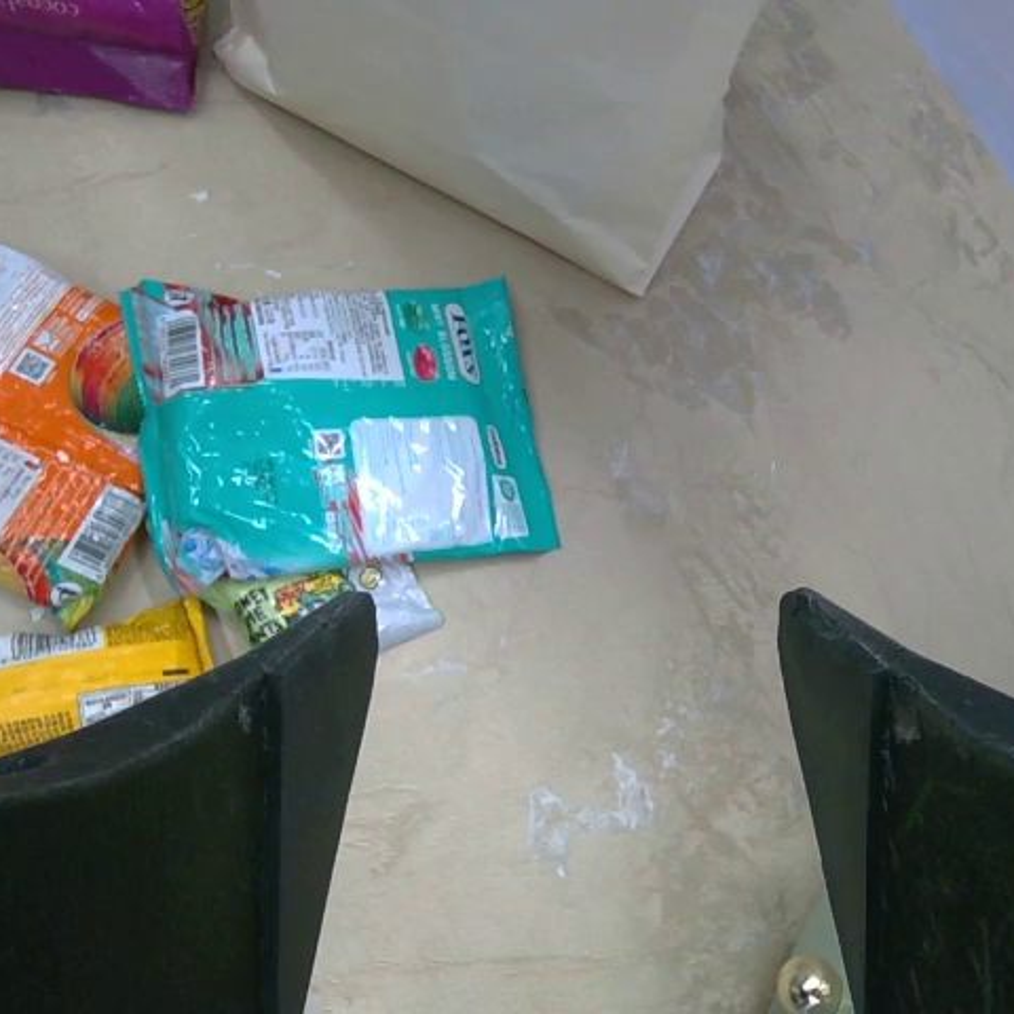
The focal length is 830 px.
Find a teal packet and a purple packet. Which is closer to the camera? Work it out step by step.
Teal packet: at (326, 427), depth: about 34.6 cm
Purple packet: at (129, 51), depth: about 38.8 cm
Depths: 34.6 < 38.8
Answer: teal packet
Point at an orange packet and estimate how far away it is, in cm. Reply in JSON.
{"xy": [15, 491], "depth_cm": 31.2}
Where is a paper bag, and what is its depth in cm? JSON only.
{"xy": [571, 117], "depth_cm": 35.1}
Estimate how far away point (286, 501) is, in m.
0.336
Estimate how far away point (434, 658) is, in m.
0.365
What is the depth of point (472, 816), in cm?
34.9
